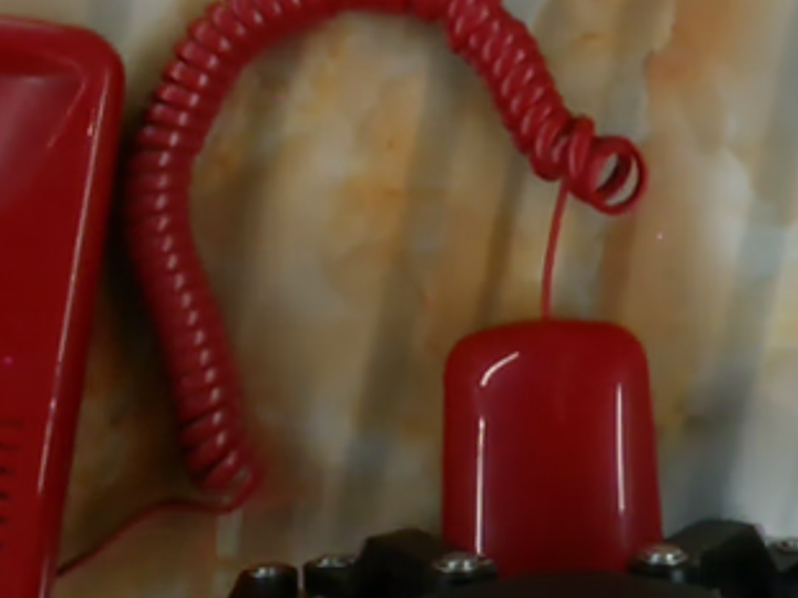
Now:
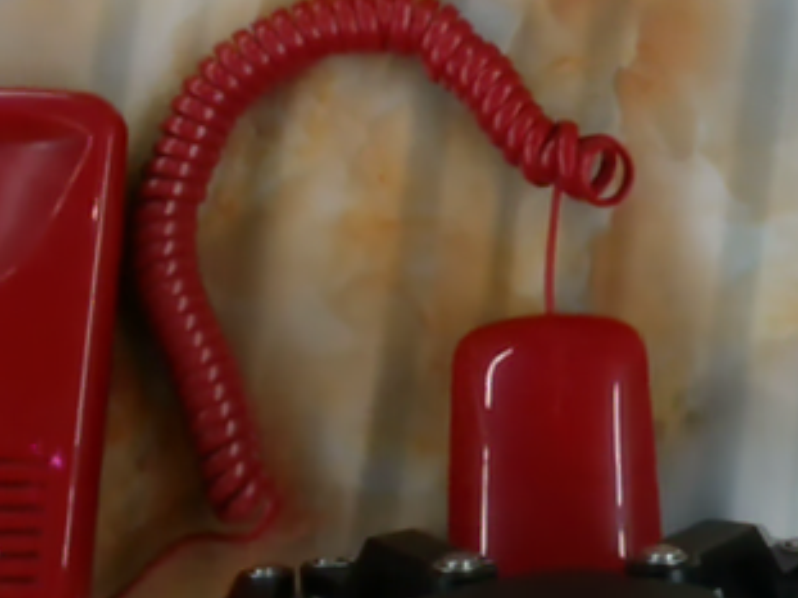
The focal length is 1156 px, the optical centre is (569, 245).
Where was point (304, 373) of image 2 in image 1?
[293, 341]
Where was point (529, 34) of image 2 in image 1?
[559, 5]
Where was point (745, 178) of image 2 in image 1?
[772, 178]
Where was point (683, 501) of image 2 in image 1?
[682, 501]
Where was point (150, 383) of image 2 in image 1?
[131, 339]
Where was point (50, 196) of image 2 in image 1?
[38, 138]
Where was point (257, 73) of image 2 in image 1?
[268, 23]
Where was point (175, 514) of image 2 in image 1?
[149, 477]
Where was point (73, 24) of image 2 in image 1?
out of view
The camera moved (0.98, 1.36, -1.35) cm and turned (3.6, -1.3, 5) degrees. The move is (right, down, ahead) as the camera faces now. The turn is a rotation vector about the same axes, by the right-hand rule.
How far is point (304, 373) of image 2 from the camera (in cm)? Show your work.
Same point in image 1: (293, 341)
Lens distortion: small
With the camera's turn undone = (293, 341) rotated by (-3.6, 1.3, -5) degrees = (331, 437)
Shift in y = 437 - 373 = 64 px
Pixels from centre = 437 - 245 = 192 px
Depth = (focal length · move down - pixels from centre · move ahead) / shift = (1156 · 1.36 - 192 · (-1.35)) / 64 = (1572.16 - (-259.2)) / 64 = 1831.36 / 64 = 28.6 cm
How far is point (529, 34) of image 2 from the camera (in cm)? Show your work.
Same point in image 1: (559, 5)
Lens distortion: small
With the camera's turn undone = (559, 5) rotated by (-3.6, 1.3, -5) degrees = (568, 80)
Shift in y = 80 - 34 = 46 px
Pixels from centre = 80 - 245 = -165 px
Depth = (focal length · move down - pixels from centre · move ahead) / shift = (1156 · 1.36 - (-165) · (-1.35)) / 46 = (1572.16 - 222.75) / 46 = 1349.41 / 46 = 29.3 cm
